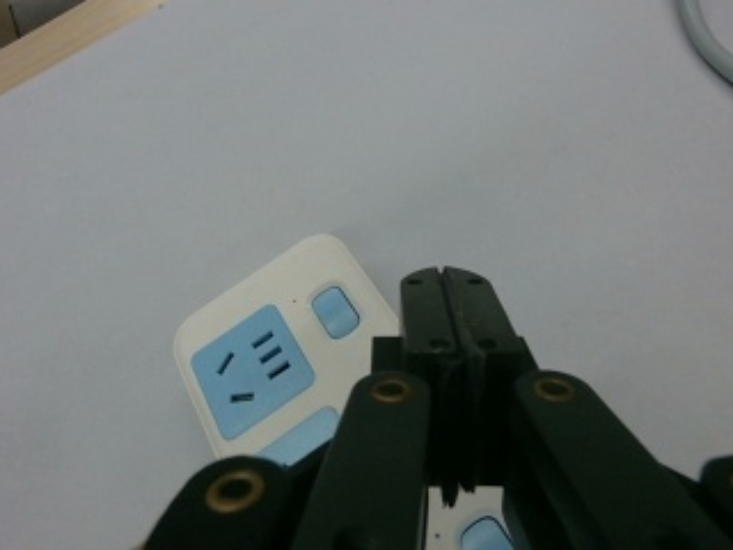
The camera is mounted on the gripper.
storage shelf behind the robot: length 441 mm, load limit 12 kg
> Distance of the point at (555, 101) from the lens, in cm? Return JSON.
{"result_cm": 21.5}
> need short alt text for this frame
A black robot gripper above a white and blue power strip on a pale surface.
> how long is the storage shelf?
The storage shelf is 441 mm long.
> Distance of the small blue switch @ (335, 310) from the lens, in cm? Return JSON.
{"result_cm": 16.5}
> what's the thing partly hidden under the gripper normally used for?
Plugging in electrical devices
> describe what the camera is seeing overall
A black two-jaw gripper reaches in from the bottom of the frame over a white power strip with light blue sockets and switches. The strip lies on a plain pale surface. There's a piece of light wood in the top left corner and part of a grey cable or tube in the top right.
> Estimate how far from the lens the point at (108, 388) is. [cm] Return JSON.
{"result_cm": 21.0}
